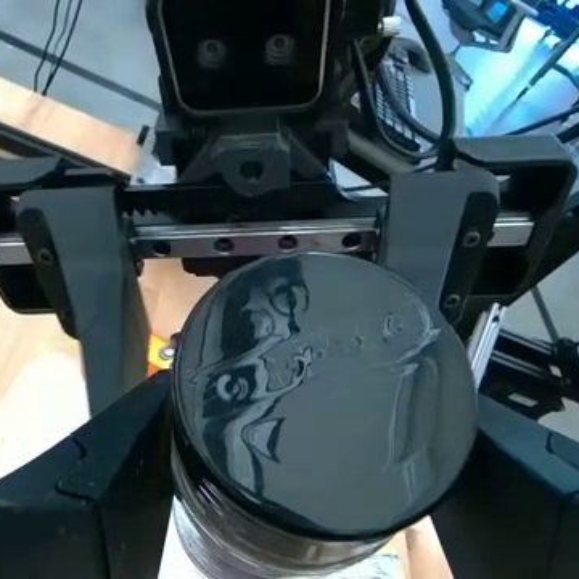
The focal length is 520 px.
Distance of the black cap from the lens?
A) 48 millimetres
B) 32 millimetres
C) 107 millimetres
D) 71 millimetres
D

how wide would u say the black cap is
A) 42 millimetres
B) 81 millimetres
A

